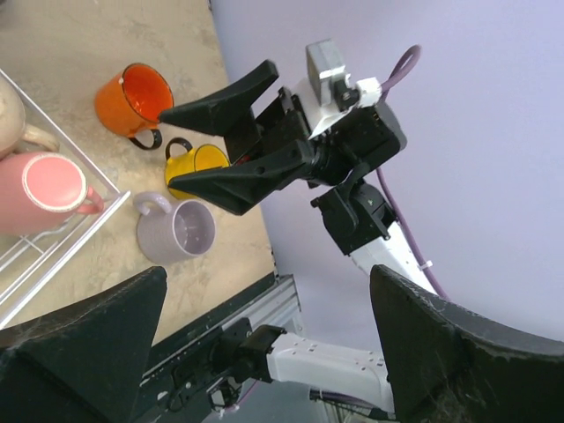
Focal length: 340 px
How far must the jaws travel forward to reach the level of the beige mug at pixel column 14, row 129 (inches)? About 7.7 in
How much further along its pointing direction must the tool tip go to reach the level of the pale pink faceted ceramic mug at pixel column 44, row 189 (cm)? About 15.0 cm
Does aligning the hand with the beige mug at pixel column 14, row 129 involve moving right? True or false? False
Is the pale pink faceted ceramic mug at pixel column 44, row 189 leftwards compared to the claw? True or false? True
